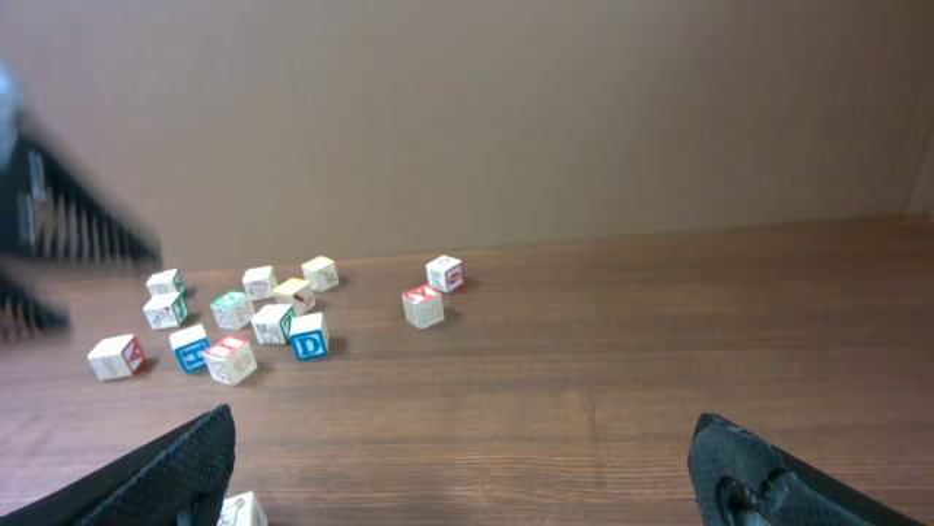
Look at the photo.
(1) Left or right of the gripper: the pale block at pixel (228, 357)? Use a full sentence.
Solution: In this image, the pale block at pixel (228, 357) sits on the gripper's left.
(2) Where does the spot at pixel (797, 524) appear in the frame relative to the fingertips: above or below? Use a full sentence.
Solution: The spot at pixel (797, 524) appears below the fingertips in the frame.
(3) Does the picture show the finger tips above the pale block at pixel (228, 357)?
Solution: No.
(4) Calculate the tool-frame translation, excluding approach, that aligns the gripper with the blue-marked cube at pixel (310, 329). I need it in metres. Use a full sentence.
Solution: The alignment correction needed for the blue-marked cube at pixel (310, 329) in the end effector's frame is 0.143m left and 0.167m down.
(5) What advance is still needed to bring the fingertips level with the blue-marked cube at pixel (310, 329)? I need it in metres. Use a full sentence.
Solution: The blue-marked cube at pixel (310, 329) lies ahead of the gripper tips, along the gripper axis, by 0.298m.
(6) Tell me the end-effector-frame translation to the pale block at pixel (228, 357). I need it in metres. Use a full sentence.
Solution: Measured from the fingertips in gripper coordinates, the pale block at pixel (228, 357) lies 0.207m left, 0.177m down and 0.268m forward.
